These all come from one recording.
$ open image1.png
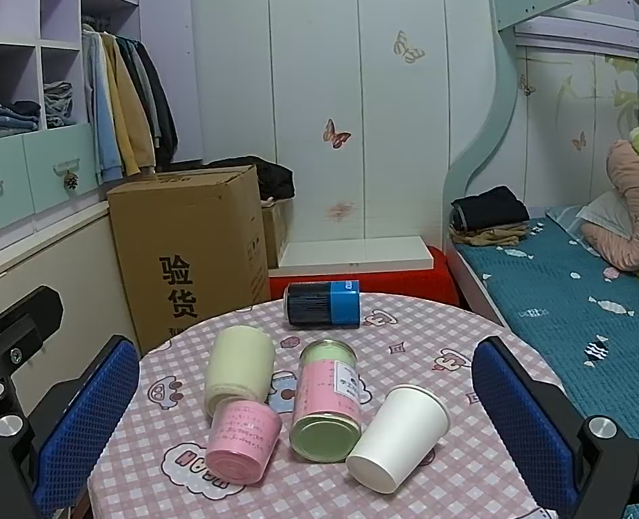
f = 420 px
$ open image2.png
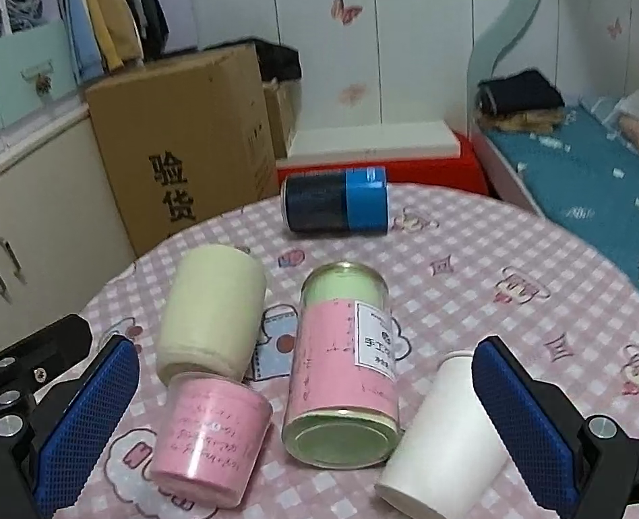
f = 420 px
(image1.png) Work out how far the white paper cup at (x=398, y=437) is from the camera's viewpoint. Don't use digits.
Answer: thirteen inches
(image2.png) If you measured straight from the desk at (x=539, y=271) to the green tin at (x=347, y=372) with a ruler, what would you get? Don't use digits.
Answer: ten inches
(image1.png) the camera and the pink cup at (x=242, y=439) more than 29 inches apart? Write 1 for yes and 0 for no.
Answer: 0
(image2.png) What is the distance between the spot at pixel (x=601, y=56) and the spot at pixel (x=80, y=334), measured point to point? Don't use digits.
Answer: eighty inches
